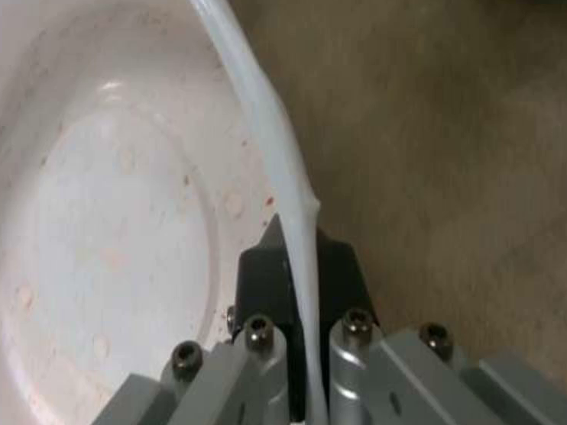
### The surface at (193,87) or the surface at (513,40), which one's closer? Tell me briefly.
The nearer one is the surface at (193,87).

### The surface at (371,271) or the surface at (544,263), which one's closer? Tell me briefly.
The nearer one is the surface at (544,263).

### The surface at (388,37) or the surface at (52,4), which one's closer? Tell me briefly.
The nearer one is the surface at (52,4).

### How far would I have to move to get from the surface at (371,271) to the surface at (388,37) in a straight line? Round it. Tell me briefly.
Somewhere around 40 cm.

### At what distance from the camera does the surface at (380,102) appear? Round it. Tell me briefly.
Around 86 cm.

